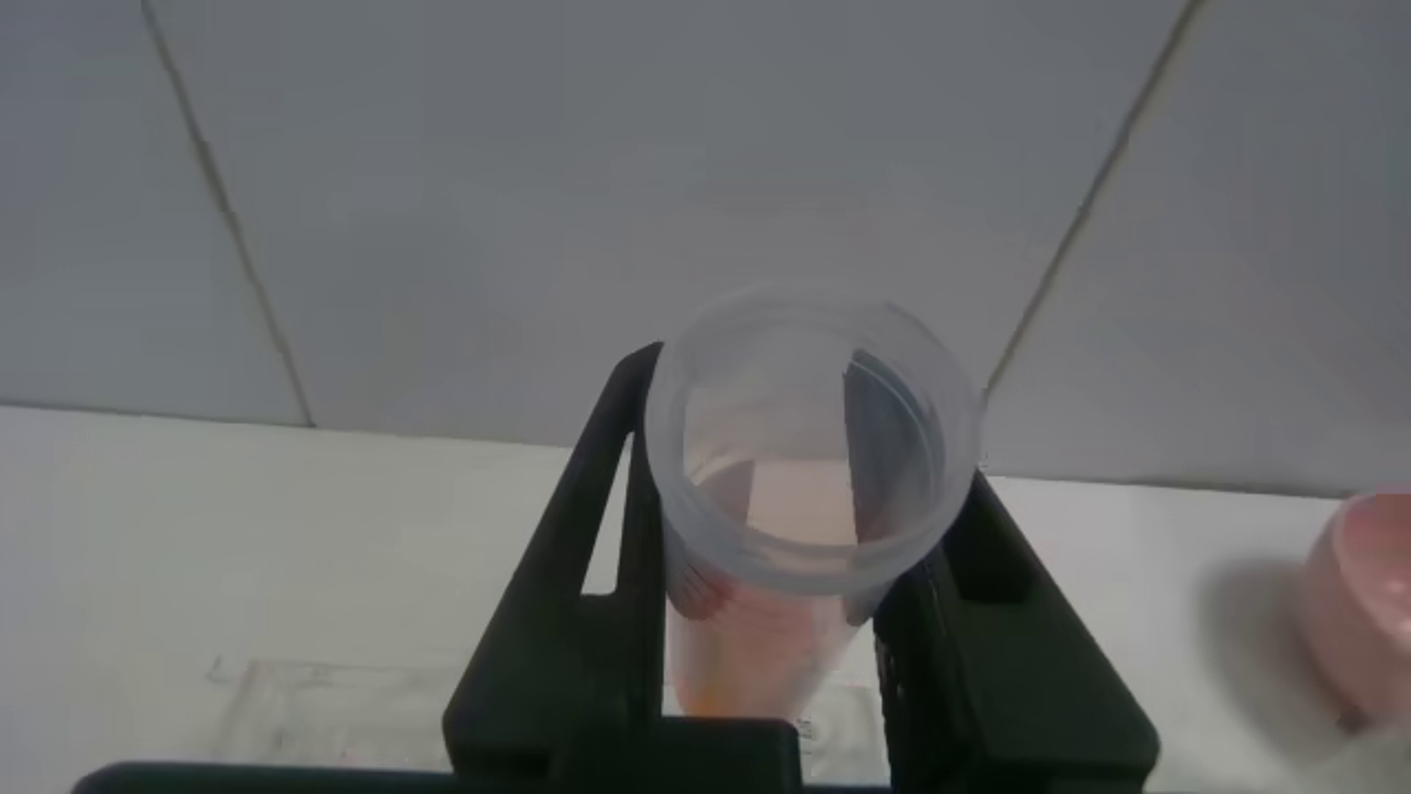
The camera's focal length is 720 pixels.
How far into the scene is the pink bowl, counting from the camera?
13.3 inches
